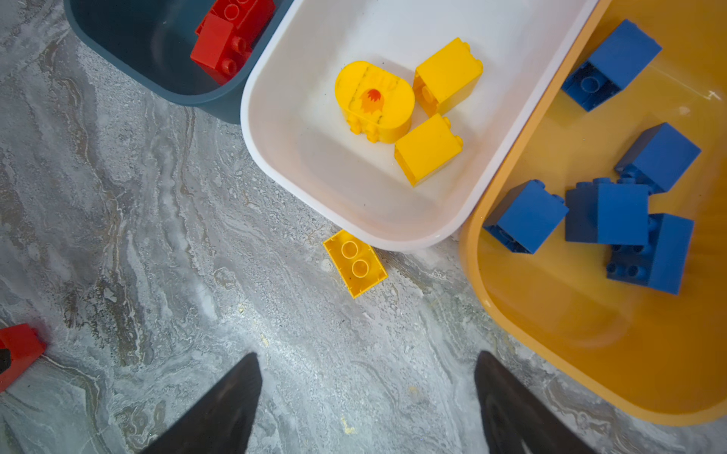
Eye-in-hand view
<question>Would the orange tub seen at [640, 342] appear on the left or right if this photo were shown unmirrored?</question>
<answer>right</answer>
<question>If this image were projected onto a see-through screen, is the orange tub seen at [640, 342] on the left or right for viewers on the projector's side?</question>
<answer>right</answer>
